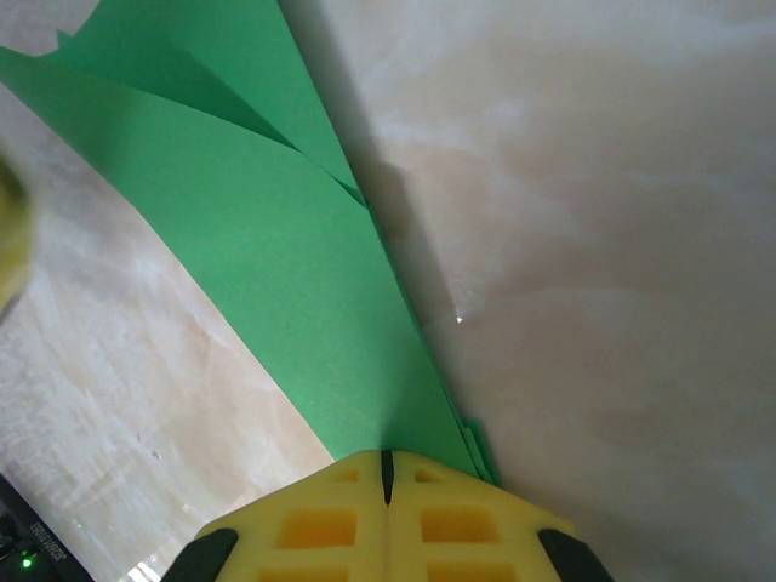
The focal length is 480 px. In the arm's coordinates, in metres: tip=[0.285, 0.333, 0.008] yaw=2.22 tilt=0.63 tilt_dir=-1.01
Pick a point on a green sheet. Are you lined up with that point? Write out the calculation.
Green sheet: at (192, 106)
Going straight down, the gripper lands at: (395, 471)
Error right in the image ≈ -0.046 m
Error up in the image ≈ 0.067 m
Image right, in the arm's axes = (cos(yaw), sin(yaw)) = (cos(2.22), sin(2.22)) = (-0.605, 0.797)
Image up, in the arm's axes = (-sin(yaw), cos(yaw)) = (-0.797, -0.605)
Move = error right · image right + error up · image up = -0.046 · (-0.605, 0.797) + 0.067 · (-0.797, -0.605) = (-0.026, -0.077) m
New position = tip + move = (0.285, 0.333) + (-0.026, -0.077) = (0.259, 0.256) m
Length of the move = √((-0.026)² + (-0.077)²) = 0.081 m
Lined up (within 0.02 m)? 0.081 ≥ 0.02, so no
